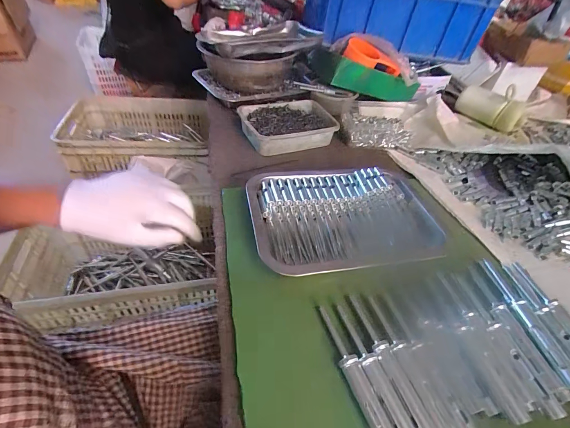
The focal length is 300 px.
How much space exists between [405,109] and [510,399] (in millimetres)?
592

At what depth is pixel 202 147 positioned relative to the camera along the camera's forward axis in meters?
1.096

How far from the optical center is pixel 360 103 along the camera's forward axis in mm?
677

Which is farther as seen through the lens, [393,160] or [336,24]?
[336,24]

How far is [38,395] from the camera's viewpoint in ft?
0.664

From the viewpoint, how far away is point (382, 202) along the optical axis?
46.1cm

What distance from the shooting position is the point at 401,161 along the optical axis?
597 millimetres

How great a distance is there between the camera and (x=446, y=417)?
26.5cm

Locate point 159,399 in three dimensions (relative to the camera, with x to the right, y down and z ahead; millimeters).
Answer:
(-159, 236, 382)

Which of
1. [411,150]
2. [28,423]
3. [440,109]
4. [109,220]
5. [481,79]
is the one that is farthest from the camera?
[481,79]

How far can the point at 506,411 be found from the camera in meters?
0.268

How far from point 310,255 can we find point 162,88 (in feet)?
4.153

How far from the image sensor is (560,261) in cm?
43.6

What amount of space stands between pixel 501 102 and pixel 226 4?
1.412m

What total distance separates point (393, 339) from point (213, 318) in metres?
0.240

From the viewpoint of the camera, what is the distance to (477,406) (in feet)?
0.891

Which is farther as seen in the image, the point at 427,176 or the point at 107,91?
the point at 107,91

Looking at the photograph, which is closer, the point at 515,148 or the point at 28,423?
the point at 28,423

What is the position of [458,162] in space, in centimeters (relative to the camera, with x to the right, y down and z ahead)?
(34.1, -10.1, 59.2)

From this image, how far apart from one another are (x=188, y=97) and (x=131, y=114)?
27.5 cm

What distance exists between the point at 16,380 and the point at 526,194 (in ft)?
2.319

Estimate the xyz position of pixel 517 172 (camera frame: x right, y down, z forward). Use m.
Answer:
(0.453, -0.081, 0.587)

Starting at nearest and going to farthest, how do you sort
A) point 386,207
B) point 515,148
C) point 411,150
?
1. point 386,207
2. point 515,148
3. point 411,150
